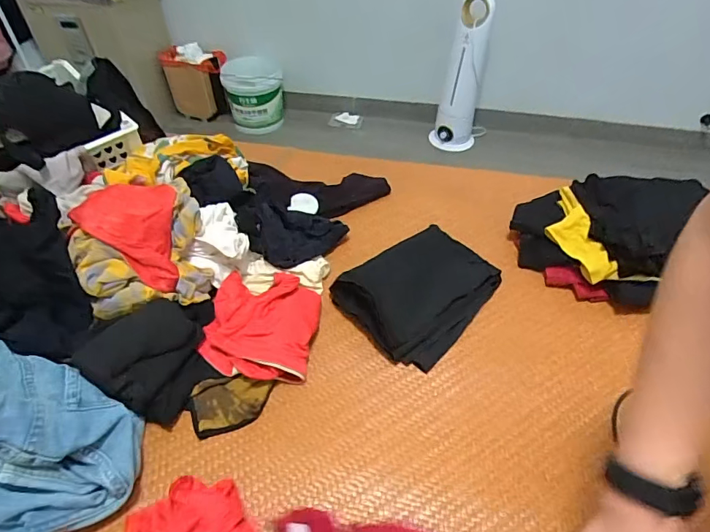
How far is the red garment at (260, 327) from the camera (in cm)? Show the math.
Edges: (205, 327), (318, 326)
Physical size ≈ 17.1 cm
Size in the image = √((318 − 205)² + (327 − 326)²) = 113 px
Focal length ≈ 460 px
Depth = focal length × physical size ÷ size in the image = 460 × 17.1 ÷ 113 = 69.6 cm
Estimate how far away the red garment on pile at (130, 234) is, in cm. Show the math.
Edges: (68, 214), (173, 214)
Physical size ≈ 15.7 cm
Size in the image = 173 − 68 = 105 px
Depth = focal length × physical size ÷ size in the image = 460 × 15.7 ÷ 105 = 68.8 cm
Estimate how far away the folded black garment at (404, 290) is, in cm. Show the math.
Edges: (471, 249), (378, 349)
Physical size ≈ 21.7 cm
Size in the image = √((471 − 378)² + (349 − 249)²) = 137 px
Depth = focal length × physical size ÷ size in the image = 460 × 21.7 ÷ 137 = 72.9 cm
